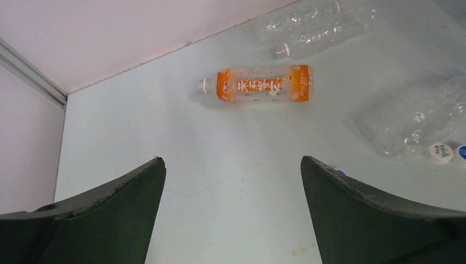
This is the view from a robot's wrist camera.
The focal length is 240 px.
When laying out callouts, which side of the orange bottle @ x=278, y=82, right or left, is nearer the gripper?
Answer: left
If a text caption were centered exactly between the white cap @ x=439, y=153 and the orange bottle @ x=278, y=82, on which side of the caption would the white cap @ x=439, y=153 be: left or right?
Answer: right
